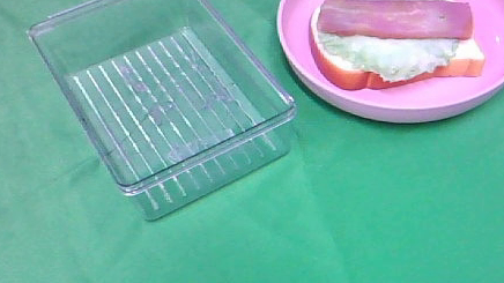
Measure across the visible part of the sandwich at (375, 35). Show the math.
True size ≈ 13.3 cm
Opposite edges: (311, 44), (472, 22)
Size in the image = √((472 - 311)² + (44 - 22)²) = 162 px
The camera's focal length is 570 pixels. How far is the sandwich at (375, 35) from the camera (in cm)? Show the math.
Distance = focal length × true size / size in the image = 570 × 13.3 / 162 = 46.8 cm
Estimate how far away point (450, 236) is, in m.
0.404
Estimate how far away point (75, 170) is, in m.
0.434
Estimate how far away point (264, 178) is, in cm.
43.0
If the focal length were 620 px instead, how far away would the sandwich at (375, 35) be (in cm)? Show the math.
Distance = focal length × true size / size in the image = 620 × 13.3 / 162 = 50.9 cm
